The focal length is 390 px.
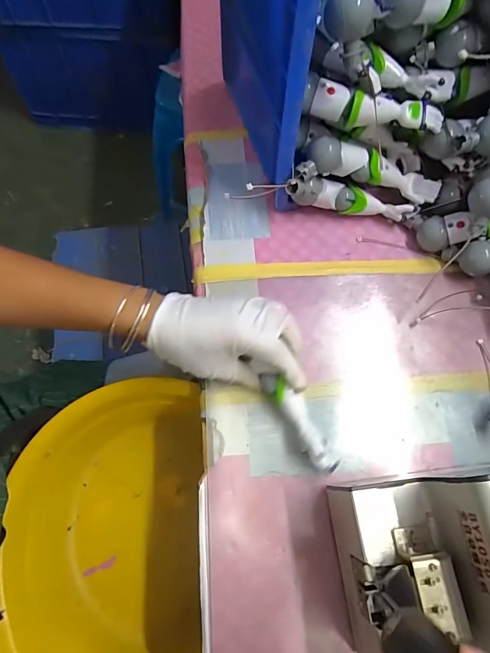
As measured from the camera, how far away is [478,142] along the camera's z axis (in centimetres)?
36.9

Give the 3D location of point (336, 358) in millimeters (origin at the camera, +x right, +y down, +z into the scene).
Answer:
(93, 32, 390)

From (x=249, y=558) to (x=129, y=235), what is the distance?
31.60 inches

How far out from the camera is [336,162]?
39.6 cm

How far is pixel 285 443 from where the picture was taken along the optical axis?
36.4cm

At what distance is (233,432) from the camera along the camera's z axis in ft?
1.202

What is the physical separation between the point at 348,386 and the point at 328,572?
16.2cm

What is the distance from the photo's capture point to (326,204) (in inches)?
16.74

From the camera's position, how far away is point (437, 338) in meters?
0.402

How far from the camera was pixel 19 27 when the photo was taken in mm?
1142

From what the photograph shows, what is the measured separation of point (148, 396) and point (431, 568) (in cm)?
29.6

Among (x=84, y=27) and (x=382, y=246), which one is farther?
(x=84, y=27)

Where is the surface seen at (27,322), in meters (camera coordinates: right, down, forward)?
(-0.205, -0.004, 0.365)

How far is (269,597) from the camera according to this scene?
1.048ft

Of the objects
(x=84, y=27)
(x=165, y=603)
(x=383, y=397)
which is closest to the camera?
(x=383, y=397)

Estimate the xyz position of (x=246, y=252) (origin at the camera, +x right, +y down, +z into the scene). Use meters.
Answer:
(0.002, -0.083, 0.434)

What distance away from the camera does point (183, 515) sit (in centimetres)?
46.2

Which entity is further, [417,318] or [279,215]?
[279,215]

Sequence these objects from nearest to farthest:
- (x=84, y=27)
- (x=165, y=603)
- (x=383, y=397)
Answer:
(x=383, y=397) < (x=165, y=603) < (x=84, y=27)

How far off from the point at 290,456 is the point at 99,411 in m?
0.214

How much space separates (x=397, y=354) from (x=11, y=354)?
45.25 inches

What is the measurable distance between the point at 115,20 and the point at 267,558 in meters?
1.437

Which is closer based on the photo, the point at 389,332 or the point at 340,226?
the point at 389,332
